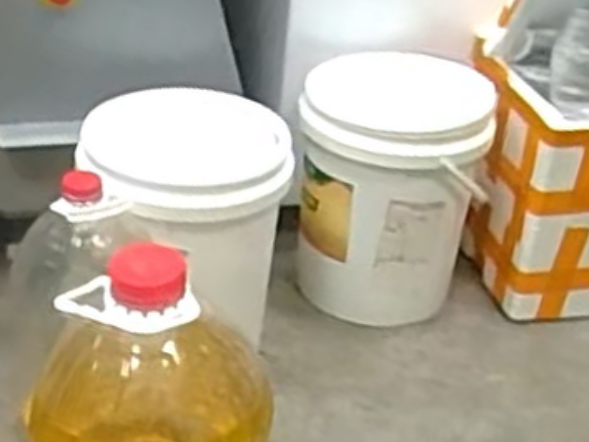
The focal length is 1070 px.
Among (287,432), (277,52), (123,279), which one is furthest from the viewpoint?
(277,52)

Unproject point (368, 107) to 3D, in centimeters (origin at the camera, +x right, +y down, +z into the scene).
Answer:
(10.9, -16.9, 160.6)

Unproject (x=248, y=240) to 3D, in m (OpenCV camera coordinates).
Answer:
(-0.062, 0.026, 1.458)

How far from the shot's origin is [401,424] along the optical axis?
156.1cm

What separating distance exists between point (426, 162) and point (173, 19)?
0.427 meters

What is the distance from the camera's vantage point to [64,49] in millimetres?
1572

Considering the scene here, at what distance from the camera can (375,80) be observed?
5.450 feet

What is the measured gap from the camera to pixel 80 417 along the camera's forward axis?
112.7 cm

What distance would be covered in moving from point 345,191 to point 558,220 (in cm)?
32.9

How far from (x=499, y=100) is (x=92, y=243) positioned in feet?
2.387

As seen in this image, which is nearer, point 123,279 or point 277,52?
point 123,279

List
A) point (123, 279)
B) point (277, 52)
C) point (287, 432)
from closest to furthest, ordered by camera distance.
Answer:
point (123, 279)
point (287, 432)
point (277, 52)

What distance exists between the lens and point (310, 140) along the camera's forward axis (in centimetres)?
164.0

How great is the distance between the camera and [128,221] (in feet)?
4.585

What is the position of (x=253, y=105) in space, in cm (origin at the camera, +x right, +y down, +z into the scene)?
(-6.0, -17.0, 157.4)

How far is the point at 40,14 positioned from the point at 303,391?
0.677m

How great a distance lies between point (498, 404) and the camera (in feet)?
5.240

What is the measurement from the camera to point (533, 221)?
167.7 centimetres

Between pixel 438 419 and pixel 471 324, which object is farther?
pixel 471 324

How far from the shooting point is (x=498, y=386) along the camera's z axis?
1629mm

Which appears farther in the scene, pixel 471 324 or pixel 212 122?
pixel 471 324

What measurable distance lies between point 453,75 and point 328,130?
25.0 cm

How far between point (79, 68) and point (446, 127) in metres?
0.548
